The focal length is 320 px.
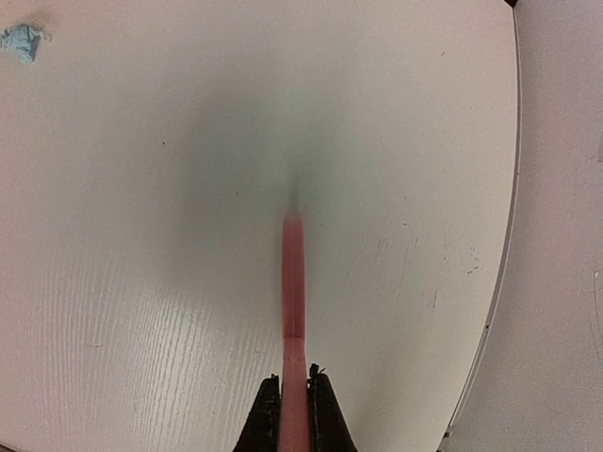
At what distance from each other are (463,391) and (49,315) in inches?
16.90

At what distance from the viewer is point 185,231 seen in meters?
0.23

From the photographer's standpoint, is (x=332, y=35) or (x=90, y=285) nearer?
(x=90, y=285)

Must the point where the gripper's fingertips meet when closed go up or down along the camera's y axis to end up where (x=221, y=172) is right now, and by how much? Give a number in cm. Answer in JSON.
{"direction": "up", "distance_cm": 9.2}

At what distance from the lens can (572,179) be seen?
0.27 metres

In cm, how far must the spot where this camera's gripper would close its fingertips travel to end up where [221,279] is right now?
15.0

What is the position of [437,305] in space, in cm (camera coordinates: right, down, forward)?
(14.0, 7.8, 29.2)

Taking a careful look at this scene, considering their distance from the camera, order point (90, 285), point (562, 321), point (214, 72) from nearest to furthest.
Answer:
point (90, 285) → point (214, 72) → point (562, 321)

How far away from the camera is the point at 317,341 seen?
0.26 m

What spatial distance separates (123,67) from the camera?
20.7 cm

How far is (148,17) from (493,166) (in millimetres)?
375

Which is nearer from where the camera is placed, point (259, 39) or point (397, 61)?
point (259, 39)

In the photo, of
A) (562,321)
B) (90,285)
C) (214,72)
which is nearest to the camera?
(90,285)

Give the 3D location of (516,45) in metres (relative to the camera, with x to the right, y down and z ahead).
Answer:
(0.324, -0.264, 0.344)

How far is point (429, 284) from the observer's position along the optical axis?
0.29 metres

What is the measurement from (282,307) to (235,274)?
4.5 centimetres

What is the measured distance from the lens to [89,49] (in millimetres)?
197

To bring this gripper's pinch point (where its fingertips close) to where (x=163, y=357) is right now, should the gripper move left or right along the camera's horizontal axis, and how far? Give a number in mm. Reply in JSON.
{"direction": "left", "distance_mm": 99}

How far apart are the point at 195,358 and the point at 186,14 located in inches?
10.95

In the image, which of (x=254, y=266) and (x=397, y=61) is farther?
(x=397, y=61)

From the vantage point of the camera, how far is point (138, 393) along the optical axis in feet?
0.70

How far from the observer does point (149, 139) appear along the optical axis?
21.6 centimetres

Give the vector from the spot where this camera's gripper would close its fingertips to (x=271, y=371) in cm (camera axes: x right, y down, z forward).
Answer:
(-1.8, 6.6, 15.2)

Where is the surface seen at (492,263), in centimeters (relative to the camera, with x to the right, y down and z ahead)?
(22.1, 4.1, 31.5)

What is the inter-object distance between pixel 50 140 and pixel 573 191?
0.50 meters

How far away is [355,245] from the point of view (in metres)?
0.26

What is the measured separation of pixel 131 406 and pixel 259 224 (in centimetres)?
18.3
